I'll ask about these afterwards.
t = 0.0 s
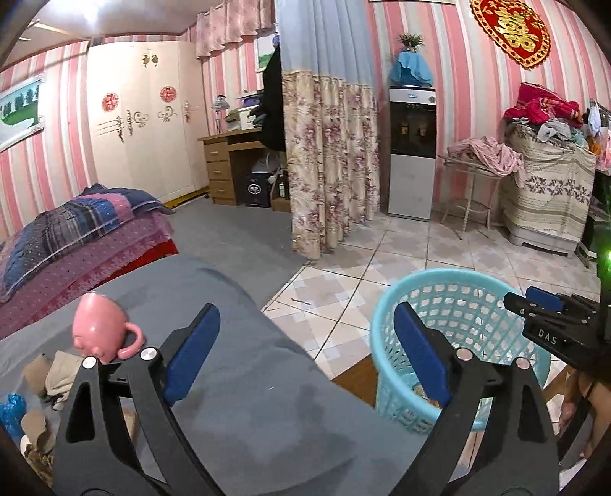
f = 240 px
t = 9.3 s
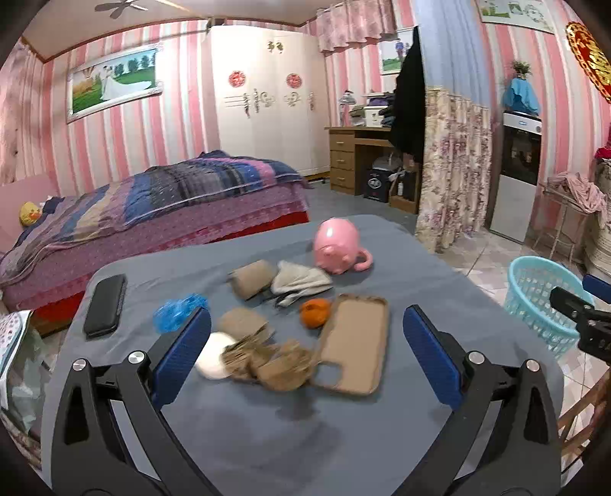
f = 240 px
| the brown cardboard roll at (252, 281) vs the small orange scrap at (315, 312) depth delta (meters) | 0.05 |
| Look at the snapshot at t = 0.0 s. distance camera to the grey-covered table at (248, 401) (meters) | 0.18 |
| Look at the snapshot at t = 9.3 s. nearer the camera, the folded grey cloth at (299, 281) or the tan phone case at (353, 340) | tan phone case |
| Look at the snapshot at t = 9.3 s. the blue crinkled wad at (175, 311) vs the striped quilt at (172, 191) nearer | blue crinkled wad |
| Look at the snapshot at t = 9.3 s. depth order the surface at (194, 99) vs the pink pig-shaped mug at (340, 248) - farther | surface at (194, 99) |
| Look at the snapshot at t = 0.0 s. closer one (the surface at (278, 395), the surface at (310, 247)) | surface at (278, 395) |
